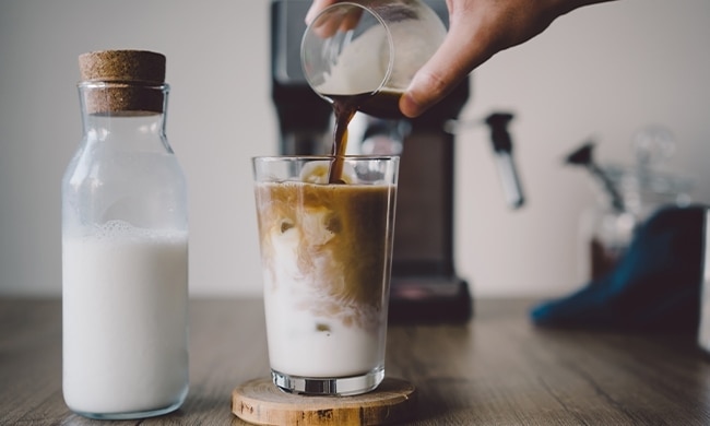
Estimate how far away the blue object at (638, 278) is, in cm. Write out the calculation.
Opposite edges: (530, 310), (699, 310)
Physical span ≈ 27.0 cm
Span in the image = 699 - 530 = 169 px
Focal length ≈ 820 px
Depth = focal length * physical span / span in the image = 820 * 27.0 / 169 = 131.0 cm
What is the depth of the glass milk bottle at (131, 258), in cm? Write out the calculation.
Opposite edges: (125, 49), (125, 420)
Physical span ≈ 32.1 cm
Span in the image = 420 - 49 = 371 px
Depth = focal length * physical span / span in the image = 820 * 32.1 / 371 = 70.9 cm
